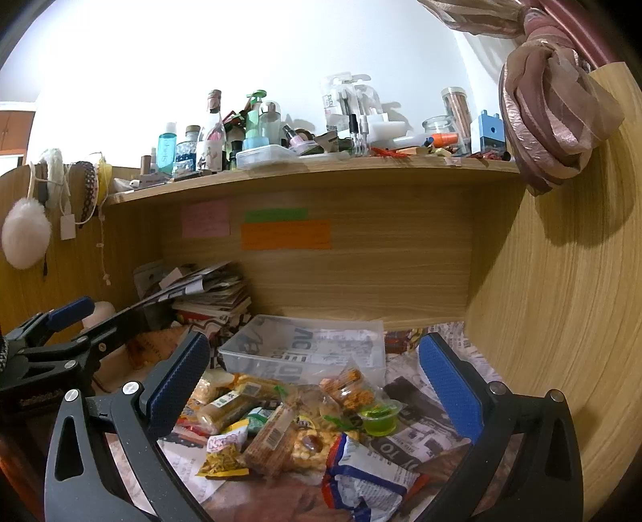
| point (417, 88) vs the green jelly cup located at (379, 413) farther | point (417, 88) |
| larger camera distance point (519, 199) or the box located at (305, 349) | the box located at (305, 349) |
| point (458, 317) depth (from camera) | 49.3 centimetres |
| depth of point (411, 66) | 40.1 centimetres |
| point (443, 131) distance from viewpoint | 31.7 centimetres |
